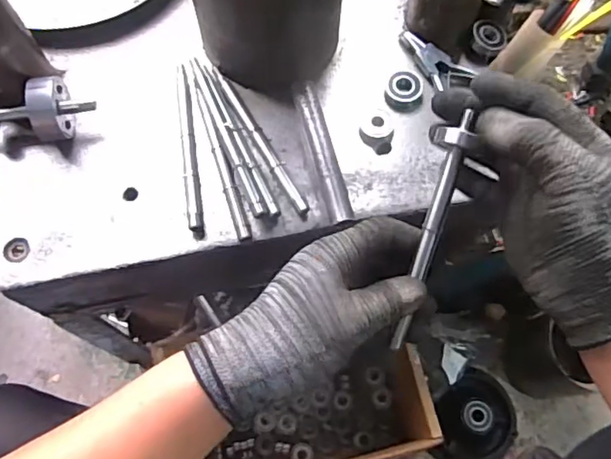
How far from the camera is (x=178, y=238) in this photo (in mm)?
477

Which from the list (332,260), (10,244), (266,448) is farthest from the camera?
(266,448)

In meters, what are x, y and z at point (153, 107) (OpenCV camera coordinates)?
(-0.139, -0.111, 0.517)

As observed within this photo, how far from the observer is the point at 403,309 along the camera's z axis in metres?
0.357

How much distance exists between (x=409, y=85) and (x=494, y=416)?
1.779 ft

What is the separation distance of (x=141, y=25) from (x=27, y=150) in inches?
6.33

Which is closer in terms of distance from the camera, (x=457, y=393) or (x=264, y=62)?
(x=264, y=62)

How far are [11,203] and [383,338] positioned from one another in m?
0.537

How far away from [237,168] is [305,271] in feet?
0.533

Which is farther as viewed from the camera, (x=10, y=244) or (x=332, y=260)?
(x=10, y=244)

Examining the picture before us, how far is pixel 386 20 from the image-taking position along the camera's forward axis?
55.9cm

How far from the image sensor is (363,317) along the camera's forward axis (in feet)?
1.115

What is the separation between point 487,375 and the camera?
875 mm

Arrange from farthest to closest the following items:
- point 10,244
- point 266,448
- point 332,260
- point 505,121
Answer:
point 266,448 → point 10,244 → point 332,260 → point 505,121

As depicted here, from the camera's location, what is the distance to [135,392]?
33.1 centimetres

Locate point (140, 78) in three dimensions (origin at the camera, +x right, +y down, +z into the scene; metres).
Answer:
(-0.153, -0.140, 0.529)

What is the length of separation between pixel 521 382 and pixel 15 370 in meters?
0.781

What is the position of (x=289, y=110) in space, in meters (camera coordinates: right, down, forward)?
(-0.015, -0.109, 0.522)

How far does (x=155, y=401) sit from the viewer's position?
323mm

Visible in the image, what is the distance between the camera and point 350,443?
805mm

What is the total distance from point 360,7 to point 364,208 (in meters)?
0.216

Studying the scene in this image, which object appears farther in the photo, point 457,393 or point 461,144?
point 457,393

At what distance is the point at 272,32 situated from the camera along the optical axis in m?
0.462
